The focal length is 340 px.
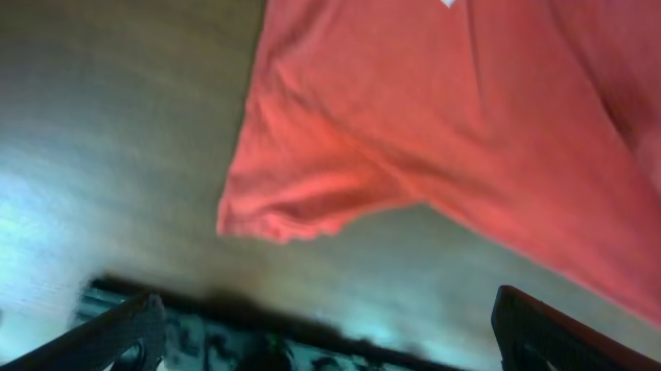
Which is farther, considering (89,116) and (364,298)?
(364,298)

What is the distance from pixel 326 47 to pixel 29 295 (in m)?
0.392

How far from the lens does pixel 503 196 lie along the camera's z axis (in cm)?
39.6

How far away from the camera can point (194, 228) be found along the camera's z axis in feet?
1.165

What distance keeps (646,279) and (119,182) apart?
0.672 m

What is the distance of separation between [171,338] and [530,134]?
1.487ft

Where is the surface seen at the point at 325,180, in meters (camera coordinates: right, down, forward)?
(-0.006, -0.005, 0.366)

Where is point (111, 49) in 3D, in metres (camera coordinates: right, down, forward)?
(-0.200, -0.124, 0.307)

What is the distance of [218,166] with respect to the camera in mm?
345

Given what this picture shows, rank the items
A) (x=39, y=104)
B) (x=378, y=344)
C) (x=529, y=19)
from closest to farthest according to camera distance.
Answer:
(x=39, y=104) → (x=529, y=19) → (x=378, y=344)

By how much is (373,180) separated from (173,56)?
0.233 m

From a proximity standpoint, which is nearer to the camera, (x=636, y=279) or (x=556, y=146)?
(x=556, y=146)

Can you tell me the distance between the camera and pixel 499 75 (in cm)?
36.8

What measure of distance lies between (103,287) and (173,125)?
0.187m

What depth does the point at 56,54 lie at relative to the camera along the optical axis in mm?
301

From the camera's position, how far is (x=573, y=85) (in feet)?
1.258

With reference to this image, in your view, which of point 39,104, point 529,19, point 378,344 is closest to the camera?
point 39,104

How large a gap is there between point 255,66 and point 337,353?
1.070ft

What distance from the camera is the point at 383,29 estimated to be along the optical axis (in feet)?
1.116

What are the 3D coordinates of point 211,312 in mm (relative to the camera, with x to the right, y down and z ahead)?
(-129, 138, 367)

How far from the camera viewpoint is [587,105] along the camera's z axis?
0.391 m

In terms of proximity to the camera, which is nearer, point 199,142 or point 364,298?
point 199,142

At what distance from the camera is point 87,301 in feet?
1.118
